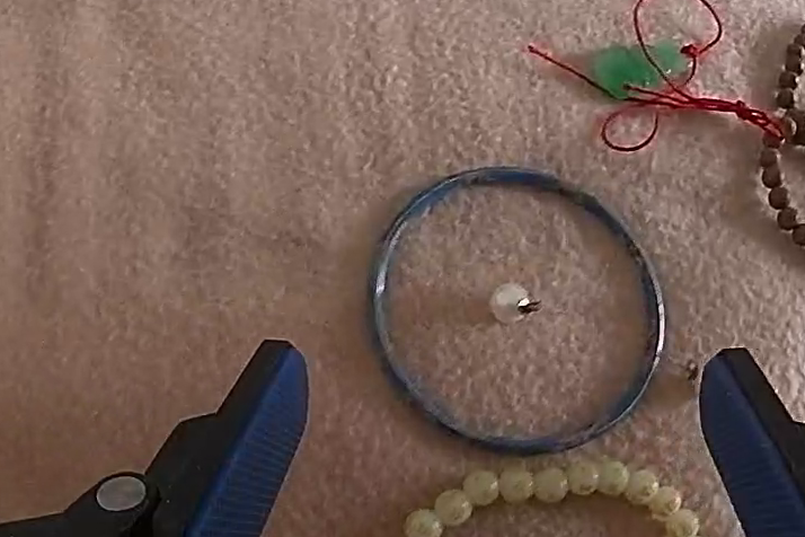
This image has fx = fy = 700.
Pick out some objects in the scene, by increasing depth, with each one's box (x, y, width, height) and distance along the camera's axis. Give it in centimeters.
1. small pearl earring: [488, 283, 52, 41]; 15.6 cm
2. green jade pendant: [586, 42, 104, 60]; 19.7 cm

